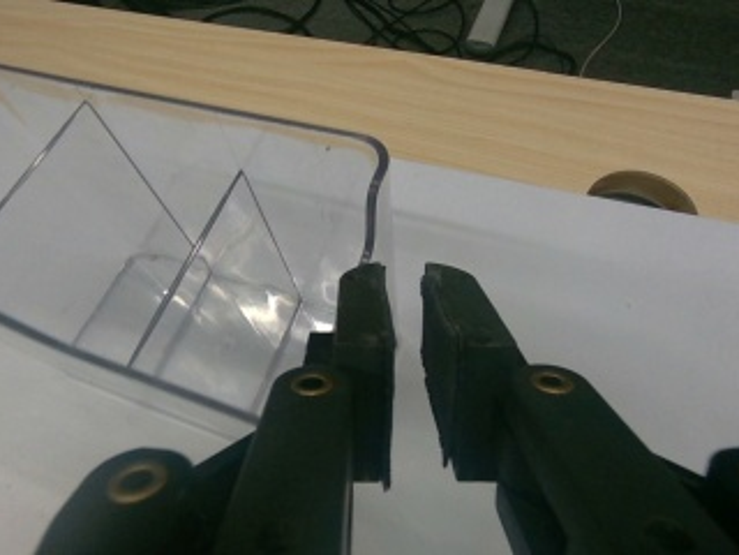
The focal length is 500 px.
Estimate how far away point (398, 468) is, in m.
0.171
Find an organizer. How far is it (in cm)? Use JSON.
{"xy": [102, 218], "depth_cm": 23.5}
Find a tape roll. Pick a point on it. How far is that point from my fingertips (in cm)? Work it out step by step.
Where the fingertips would meet: pixel (399, 306), depth ≈ 11.2 cm
Tape roll: pixel (643, 193), depth ≈ 23.9 cm
Forward = object depth - fingertip depth = 23.9 - 11.2 = 12.7 cm
Right of the fingertips ≈ 12.7 cm
Down from the fingertips ≈ -4.6 cm
Distance = √(forward² + right² + down²) = √(12.7² + 12.7² + (-4.6)²) = 18.5 cm
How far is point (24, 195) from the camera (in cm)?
24.7
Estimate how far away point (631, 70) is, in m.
1.079
